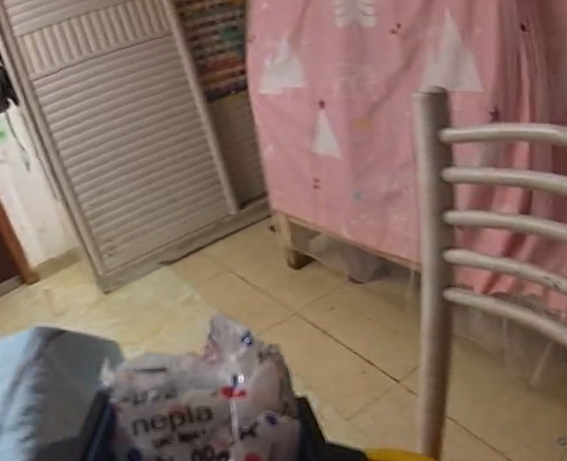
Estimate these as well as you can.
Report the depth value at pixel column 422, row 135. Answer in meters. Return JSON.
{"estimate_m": 0.37}
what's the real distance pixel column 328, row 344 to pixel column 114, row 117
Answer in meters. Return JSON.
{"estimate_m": 1.30}
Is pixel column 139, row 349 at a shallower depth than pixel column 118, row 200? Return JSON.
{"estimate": true}
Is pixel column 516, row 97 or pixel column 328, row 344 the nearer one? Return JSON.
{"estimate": "pixel column 516, row 97"}
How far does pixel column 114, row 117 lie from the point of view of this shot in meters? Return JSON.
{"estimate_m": 1.88}
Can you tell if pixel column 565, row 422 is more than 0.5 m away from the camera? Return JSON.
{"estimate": true}
